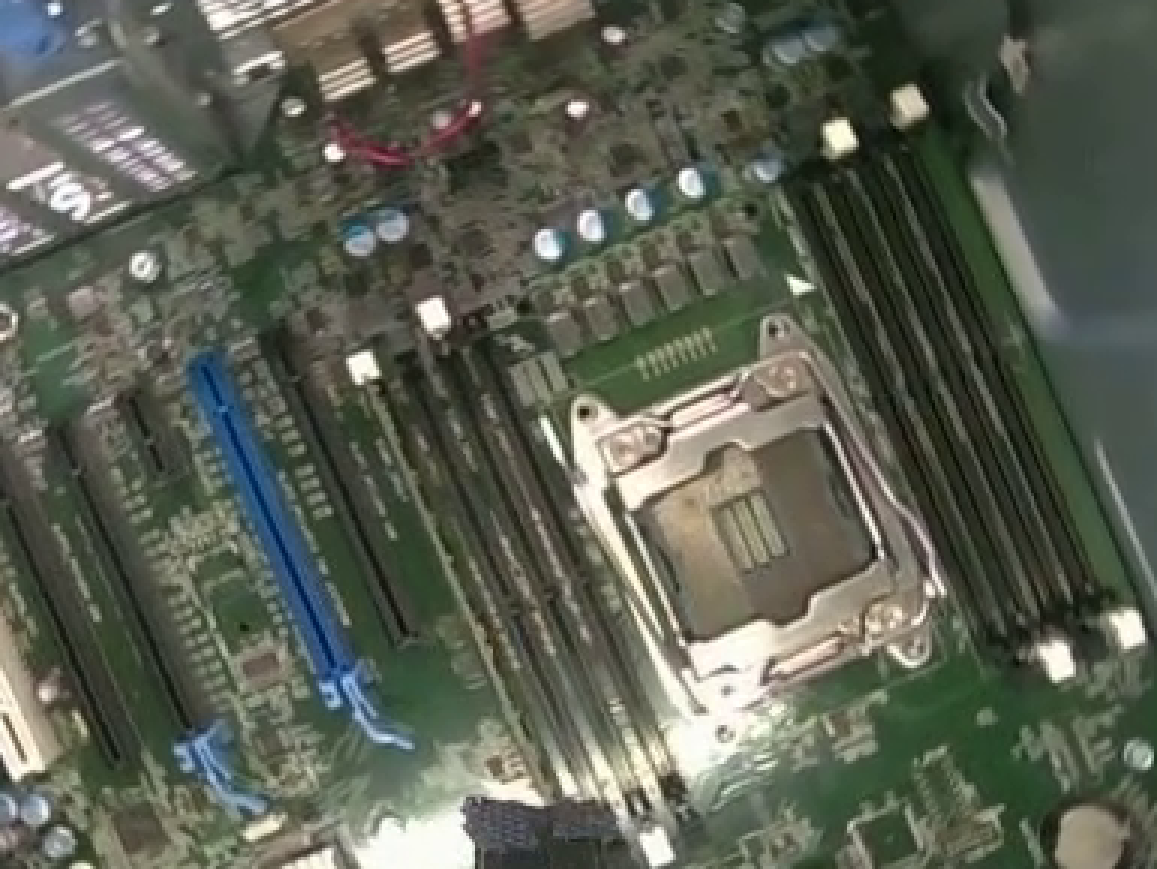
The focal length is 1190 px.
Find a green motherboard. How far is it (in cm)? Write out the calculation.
Pixel: (377, 500)
Endpoints: (0, 854), (1018, 321)
Size in pixels = √((1018 − 0)² + (854 − 321)²) = 1149 px
Real size ≈ 30.9 cm
Depth = focal length × real size / size in pixels = 1190 × 30.9 / 1149 = 32.0 cm
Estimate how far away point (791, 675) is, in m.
0.318
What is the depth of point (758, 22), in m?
0.324
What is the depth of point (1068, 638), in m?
0.314
